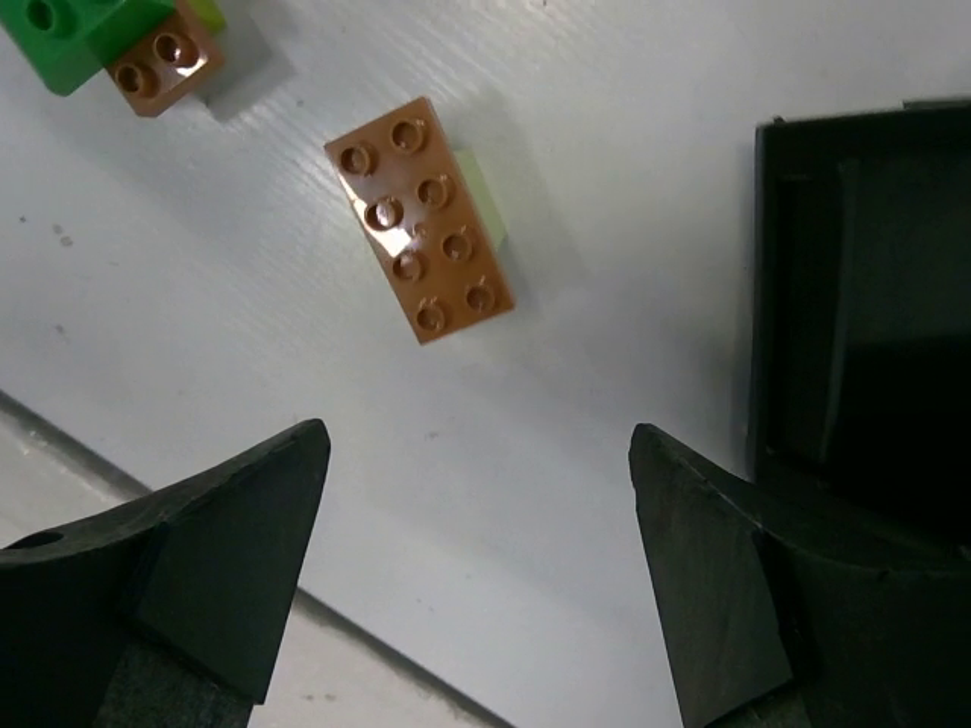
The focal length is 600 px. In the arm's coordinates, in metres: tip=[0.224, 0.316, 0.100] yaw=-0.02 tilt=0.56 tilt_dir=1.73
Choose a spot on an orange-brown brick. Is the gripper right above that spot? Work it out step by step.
Orange-brown brick: at (425, 217)
Spot straight below the gripper: (510, 340)
Offset right in the picture: about -0.018 m
Offset up in the picture: about 0.050 m
Picture right, in the arm's axes = (cos(yaw), sin(yaw)) = (cos(-0.02), sin(-0.02)) = (1.000, -0.020)
Picture up, in the arm's axes = (-sin(yaw), cos(yaw)) = (0.020, 1.000)
Move = offset right * picture right + offset up * picture up = -0.018 * (1.000, -0.020) + 0.050 * (0.020, 1.000) = (-0.017, 0.050) m
New position = tip + move = (0.224, 0.316) + (-0.017, 0.050) = (0.207, 0.366) m
Length of the move = sqrt((-0.017)^2 + 0.050^2) = 0.053 m
Lined up (within 0.02 m)? 0.053 >= 0.02, so no
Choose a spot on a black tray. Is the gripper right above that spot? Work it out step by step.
Black tray: at (865, 304)
Spot straight below the gripper: (510, 340)
Offset right in the picture: about 0.123 m
Offset up in the picture: about 0.018 m
Picture right, in the arm's axes = (cos(yaw), sin(yaw)) = (cos(-0.02), sin(-0.02)) = (1.000, -0.020)
Picture up, in the arm's axes = (-sin(yaw), cos(yaw)) = (0.020, 1.000)
Move = offset right * picture right + offset up * picture up = 0.123 * (1.000, -0.020) + 0.018 * (0.020, 1.000) = (0.123, 0.016) m
New position = tip + move = (0.224, 0.316) + (0.123, 0.016) = (0.347, 0.332) m
Length of the move = sqrt(0.123^2 + 0.016^2) = 0.124 m
Lined up (within 0.02 m)? 0.124 >= 0.02, so no
